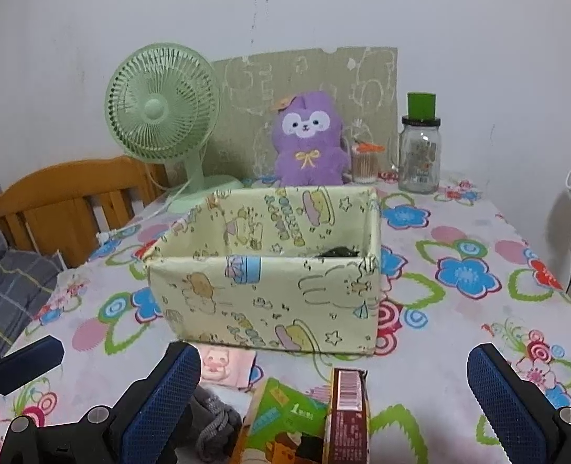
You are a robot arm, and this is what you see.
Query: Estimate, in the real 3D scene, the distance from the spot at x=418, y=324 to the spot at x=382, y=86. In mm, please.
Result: 522 millimetres
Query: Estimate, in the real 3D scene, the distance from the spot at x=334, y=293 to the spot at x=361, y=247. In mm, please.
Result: 148 millimetres
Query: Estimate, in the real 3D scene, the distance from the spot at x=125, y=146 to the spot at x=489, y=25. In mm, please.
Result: 775 millimetres
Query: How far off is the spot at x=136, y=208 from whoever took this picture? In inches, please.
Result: 32.9 inches
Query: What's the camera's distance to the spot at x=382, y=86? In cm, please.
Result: 60.8 centimetres
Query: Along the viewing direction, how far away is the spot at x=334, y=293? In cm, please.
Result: 22.6 centimetres
